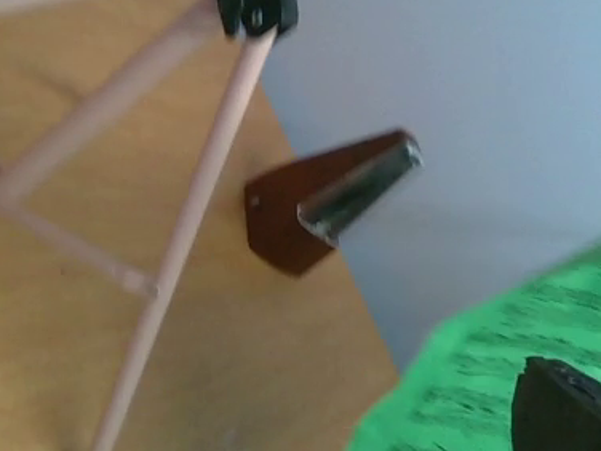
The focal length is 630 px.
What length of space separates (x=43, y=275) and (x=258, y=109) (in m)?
0.500

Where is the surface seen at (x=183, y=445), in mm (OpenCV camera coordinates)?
(-91, 167, 486)

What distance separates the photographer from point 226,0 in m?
0.273

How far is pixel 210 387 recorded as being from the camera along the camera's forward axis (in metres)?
0.539

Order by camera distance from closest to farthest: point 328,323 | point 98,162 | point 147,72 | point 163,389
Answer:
point 147,72, point 163,389, point 98,162, point 328,323

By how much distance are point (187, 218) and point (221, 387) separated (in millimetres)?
268

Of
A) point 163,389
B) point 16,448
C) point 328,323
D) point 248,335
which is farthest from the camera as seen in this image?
point 328,323

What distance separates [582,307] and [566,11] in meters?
0.583

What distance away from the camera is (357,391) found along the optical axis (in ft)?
2.435

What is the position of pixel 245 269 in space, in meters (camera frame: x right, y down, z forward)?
(-0.059, 0.046, 0.667)

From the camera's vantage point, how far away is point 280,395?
61.7 centimetres

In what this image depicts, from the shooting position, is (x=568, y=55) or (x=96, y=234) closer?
(x=96, y=234)

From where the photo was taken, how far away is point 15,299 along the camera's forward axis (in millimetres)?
417

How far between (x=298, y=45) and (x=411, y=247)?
0.350 m

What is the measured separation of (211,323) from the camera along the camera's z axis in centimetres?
58.0

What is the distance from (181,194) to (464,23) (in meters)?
0.464

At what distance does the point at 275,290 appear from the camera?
0.700 metres

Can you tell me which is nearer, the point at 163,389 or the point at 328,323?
the point at 163,389

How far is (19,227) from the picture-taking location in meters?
0.445

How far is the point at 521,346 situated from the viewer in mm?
319

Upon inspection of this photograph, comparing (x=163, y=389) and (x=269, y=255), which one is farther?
(x=269, y=255)

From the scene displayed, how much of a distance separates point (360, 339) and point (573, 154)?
13.47 inches

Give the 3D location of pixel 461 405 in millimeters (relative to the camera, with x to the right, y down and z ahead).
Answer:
(77, 87, 322)
